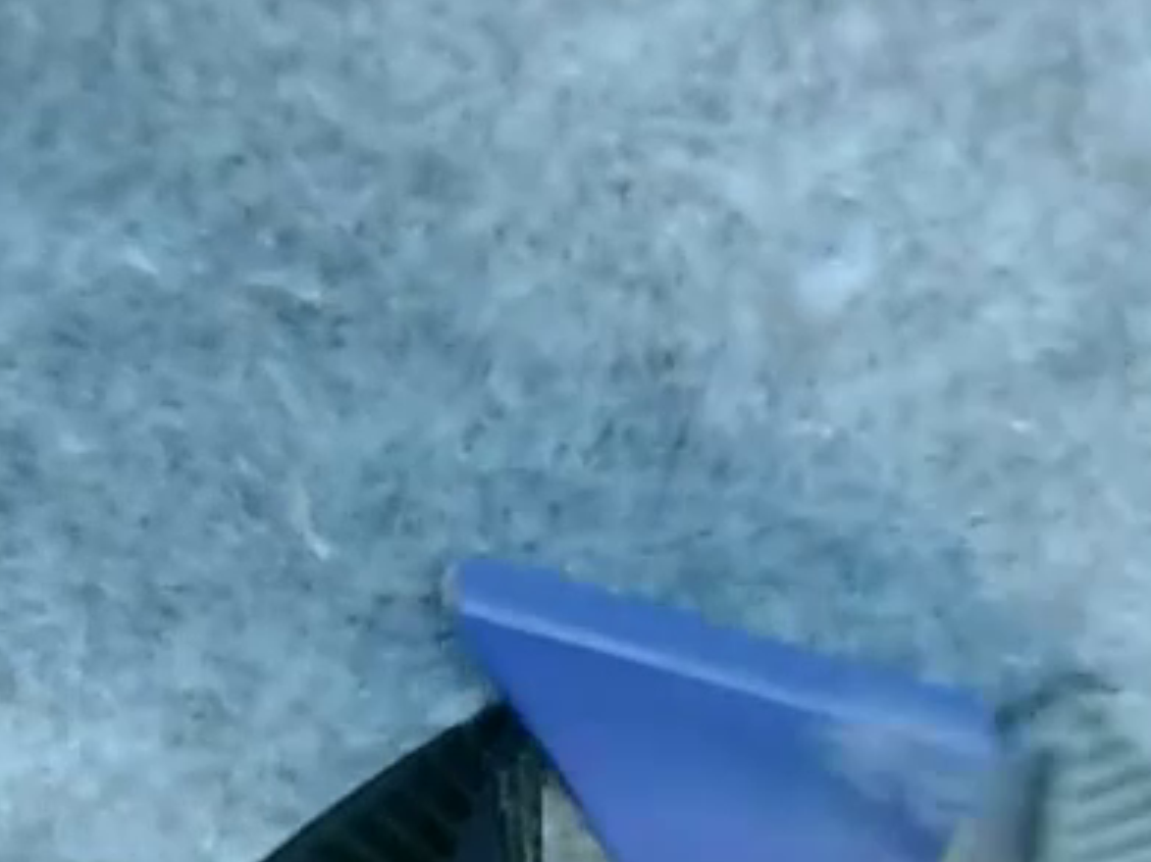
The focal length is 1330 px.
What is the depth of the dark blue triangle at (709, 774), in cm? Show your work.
True span ≈ 2.8 cm
Edges: (602, 846), (871, 666)
Span in pixels = √((871 - 602)² + (846 - 666)²) = 324 px
Depth = focal length × true span / span in pixels = 1330 × 2.8 / 324 = 11.5 cm
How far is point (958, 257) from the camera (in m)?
0.100
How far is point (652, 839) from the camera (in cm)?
11.5
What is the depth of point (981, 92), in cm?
9.5
